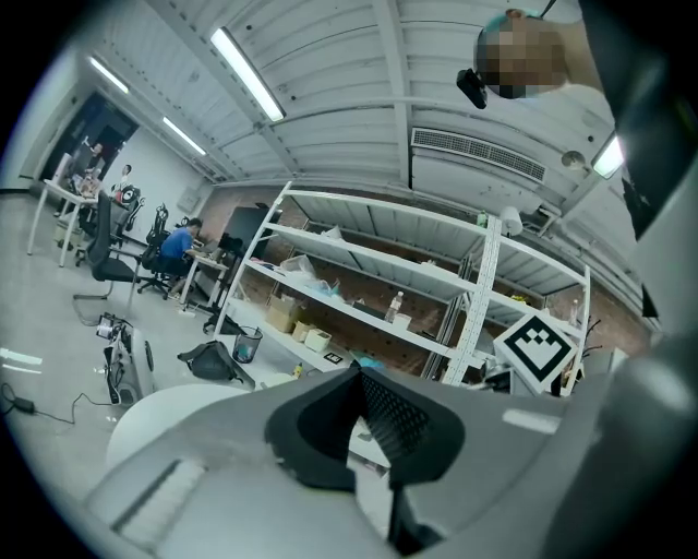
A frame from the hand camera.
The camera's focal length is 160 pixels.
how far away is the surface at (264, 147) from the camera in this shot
Depth: 86.6 inches.
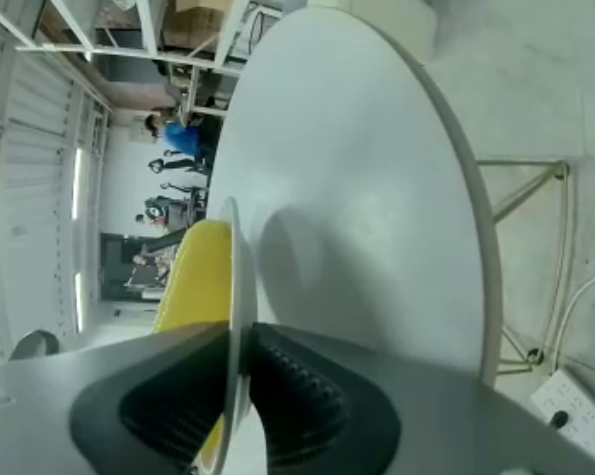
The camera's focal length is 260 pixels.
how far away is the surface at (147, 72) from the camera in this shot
Depth: 71.3 inches.
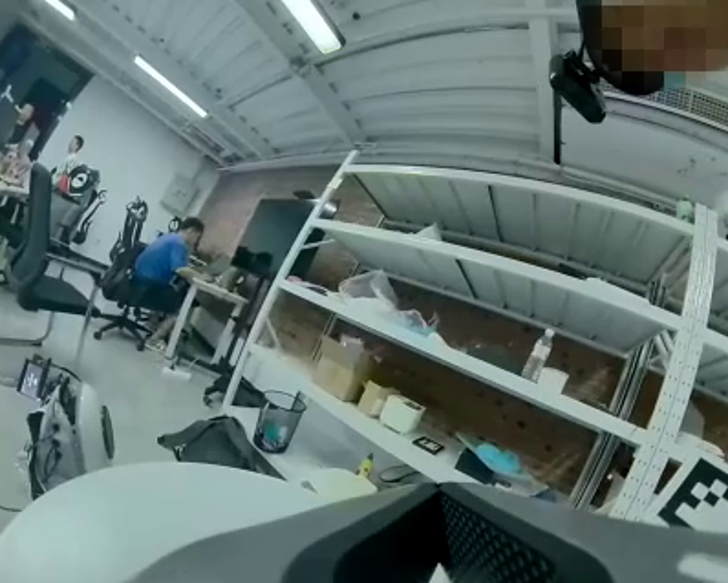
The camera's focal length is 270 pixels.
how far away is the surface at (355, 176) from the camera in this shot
Depth: 71.2 inches.
